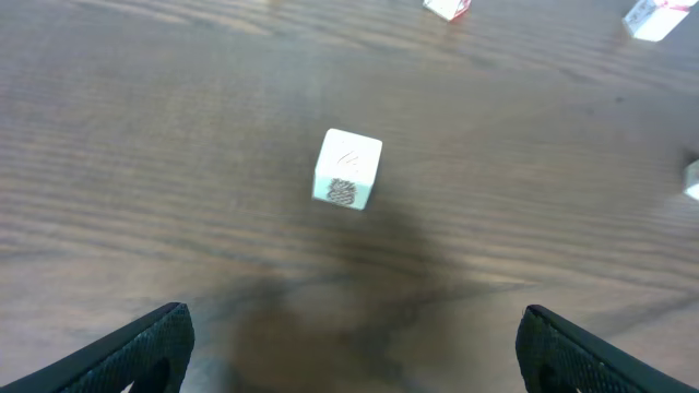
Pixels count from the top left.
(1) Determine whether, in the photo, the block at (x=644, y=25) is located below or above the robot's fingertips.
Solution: above
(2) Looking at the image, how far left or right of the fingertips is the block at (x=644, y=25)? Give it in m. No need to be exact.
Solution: right 0.28 metres
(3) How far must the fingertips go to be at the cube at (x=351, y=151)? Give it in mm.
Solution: 108 millimetres
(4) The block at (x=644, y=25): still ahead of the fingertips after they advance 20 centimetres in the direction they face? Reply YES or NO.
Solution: YES
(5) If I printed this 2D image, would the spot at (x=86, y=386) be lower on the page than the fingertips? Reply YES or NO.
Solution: YES
